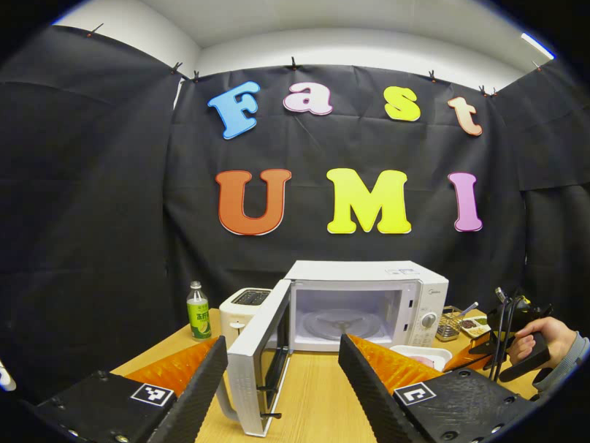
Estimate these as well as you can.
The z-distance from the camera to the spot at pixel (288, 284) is 485 mm.
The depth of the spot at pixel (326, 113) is 940 mm.
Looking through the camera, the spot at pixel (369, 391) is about 80 mm away.
